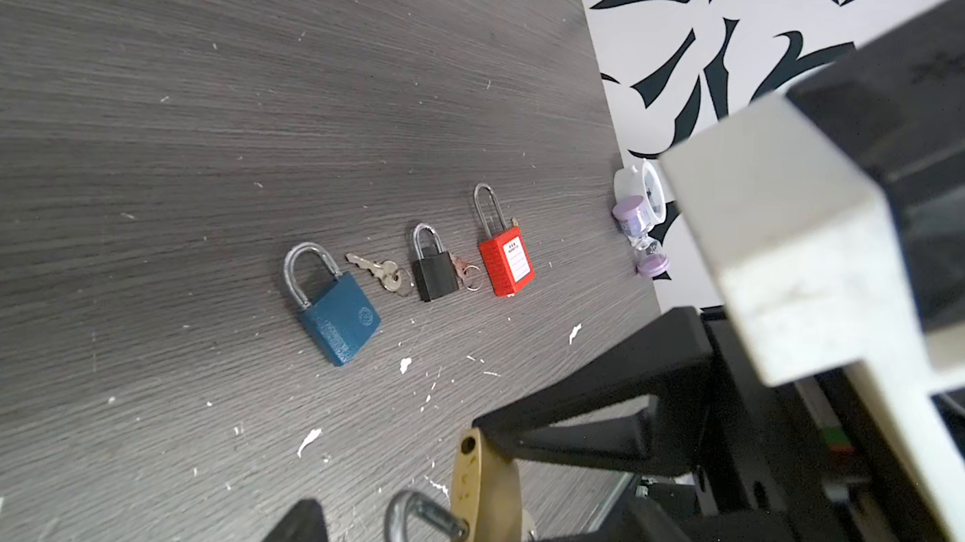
What would you say the width of the blue padlock at pixel (339, 319) is?
A: 7.2 cm
B: 14.3 cm
C: 3.6 cm
D: 28.3 cm
C
Length of the blue padlock at pixel (339, 319)?
A: 3.4 cm
B: 6.2 cm
C: 11.4 cm
B
Which is nearer in depth, the blue padlock at pixel (339, 319) or the black padlock at pixel (435, 273)?
A: the blue padlock
B: the black padlock
A
